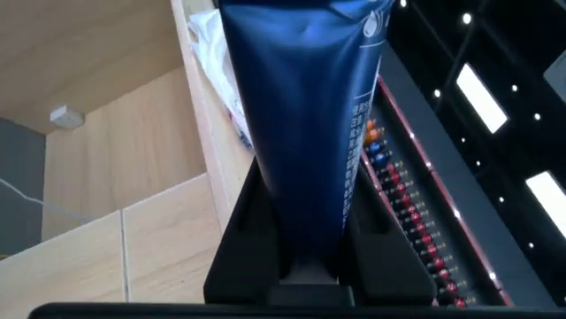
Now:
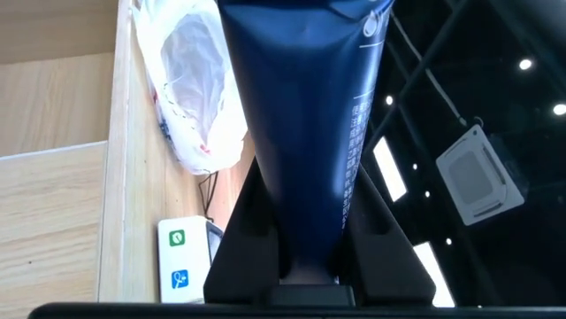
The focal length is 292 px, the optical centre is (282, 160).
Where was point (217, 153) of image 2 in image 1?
hidden
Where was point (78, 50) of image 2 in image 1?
[153, 75]
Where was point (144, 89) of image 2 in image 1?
[220, 111]
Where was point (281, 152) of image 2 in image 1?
on the gripper
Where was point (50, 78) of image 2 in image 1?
[140, 105]
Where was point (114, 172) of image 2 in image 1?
[219, 199]
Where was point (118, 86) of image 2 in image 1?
[201, 120]
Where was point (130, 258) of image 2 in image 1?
hidden
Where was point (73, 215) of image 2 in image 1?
[200, 241]
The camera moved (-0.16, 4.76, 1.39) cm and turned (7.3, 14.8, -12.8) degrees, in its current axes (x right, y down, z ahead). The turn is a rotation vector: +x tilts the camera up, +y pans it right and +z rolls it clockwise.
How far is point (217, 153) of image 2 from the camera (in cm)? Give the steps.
Same point in image 1: hidden, so can't triangulate
Depth by eye ≈ 59.9 cm
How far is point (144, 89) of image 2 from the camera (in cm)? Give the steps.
Same point in image 1: (220, 111)
Lens distortion: small
Corrected for the turn = (220, 111) rotated by (-7.3, -14.8, 12.8) degrees = (147, 124)
Parallax in y = 124 - 89 = 35 px
Pixels from centre = 124 - 160 = -36 px
Depth = (focal length * move down - pixels from centre * move ahead) / parallax = (292 * 4.76 - (-36) * 1.39) / 35 = (1389.92 - (-50.04)) / 35 = 1439.96 / 35 = 41.1 cm
